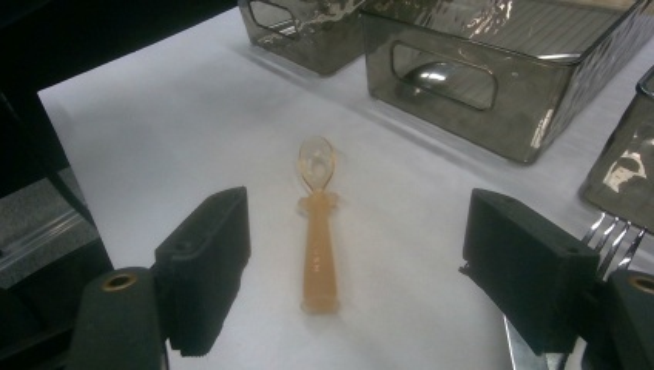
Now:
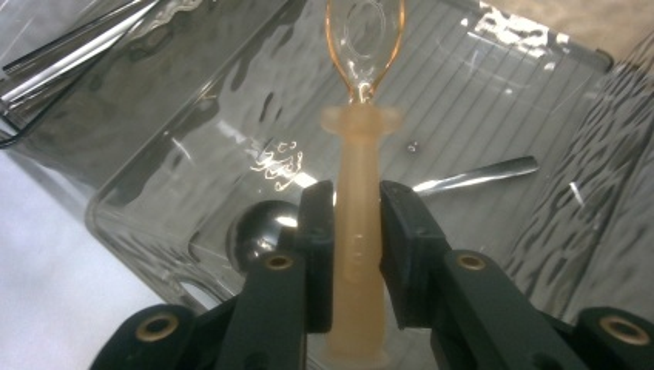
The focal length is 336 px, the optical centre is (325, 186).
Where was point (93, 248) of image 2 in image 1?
[308, 95]
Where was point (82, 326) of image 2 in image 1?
[301, 123]
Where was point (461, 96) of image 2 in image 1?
[551, 35]
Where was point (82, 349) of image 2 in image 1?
[302, 132]
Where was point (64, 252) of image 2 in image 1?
[290, 96]
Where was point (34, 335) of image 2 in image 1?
[273, 126]
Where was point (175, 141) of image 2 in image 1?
[361, 52]
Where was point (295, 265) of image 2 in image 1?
on the gripper
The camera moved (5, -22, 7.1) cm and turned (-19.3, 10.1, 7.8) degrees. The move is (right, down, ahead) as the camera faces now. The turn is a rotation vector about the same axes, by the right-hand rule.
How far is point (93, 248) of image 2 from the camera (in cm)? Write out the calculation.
Match in image 1: (308, 95)
Lens distortion: small
Corrected for the turn = (308, 95) rotated by (19.3, -10.1, -7.8) degrees = (215, -41)
Parallax in y = -41 - 248 = -289 px
Pixels from centre = -41 - 186 = -227 px
Depth = (focal length * move down - pixels from centre * move ahead) / parallax = (336 * (-22) - (-227) * 7.1) / (-289) = (-7392 - (-1611.7)) / (-289) = -5780.3 / (-289) = 20.0 cm
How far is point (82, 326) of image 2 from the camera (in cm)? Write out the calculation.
Match in image 1: (301, 123)
Lens distortion: small
Corrected for the turn = (301, 123) rotated by (19.3, -10.1, -7.8) degrees = (214, -3)
Parallax in y = -3 - 326 = -329 px
Pixels from centre = -3 - 186 = -189 px
Depth = (focal length * move down - pixels from centre * move ahead) / parallax = (336 * (-22) - (-189) * 7.1) / (-329) = (-7392 - (-1341.9)) / (-329) = -6050.1 / (-329) = 18.4 cm
